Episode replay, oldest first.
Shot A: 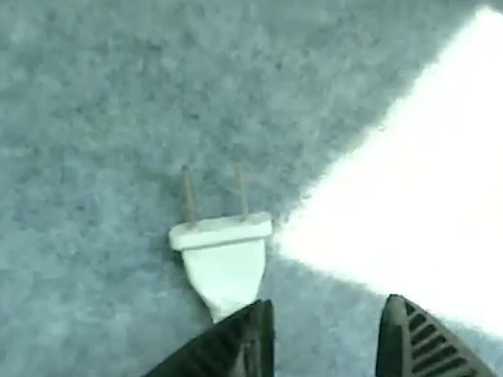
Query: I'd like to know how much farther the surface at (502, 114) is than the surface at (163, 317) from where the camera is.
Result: About 2.3 cm
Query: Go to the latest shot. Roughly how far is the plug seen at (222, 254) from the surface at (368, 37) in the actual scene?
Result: About 7.4 cm
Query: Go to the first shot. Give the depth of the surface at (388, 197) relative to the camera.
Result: About 15.7 cm
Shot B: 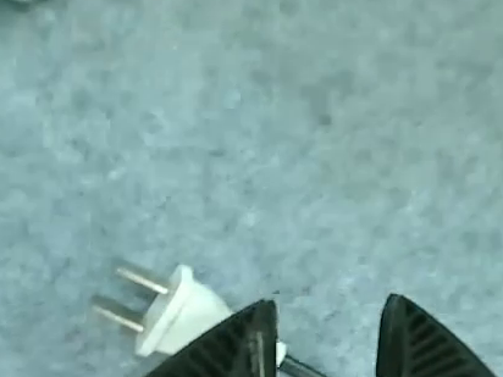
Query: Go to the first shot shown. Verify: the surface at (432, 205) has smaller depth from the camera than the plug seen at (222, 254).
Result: No
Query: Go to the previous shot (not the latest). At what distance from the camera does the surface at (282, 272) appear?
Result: About 15.0 cm
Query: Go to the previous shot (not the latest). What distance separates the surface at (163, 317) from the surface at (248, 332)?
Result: About 3.7 cm
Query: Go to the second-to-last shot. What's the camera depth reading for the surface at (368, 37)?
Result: About 15.5 cm
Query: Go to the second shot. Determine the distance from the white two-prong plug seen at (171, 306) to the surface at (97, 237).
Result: About 2.8 cm
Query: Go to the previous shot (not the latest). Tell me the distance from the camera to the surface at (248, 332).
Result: About 11.2 cm
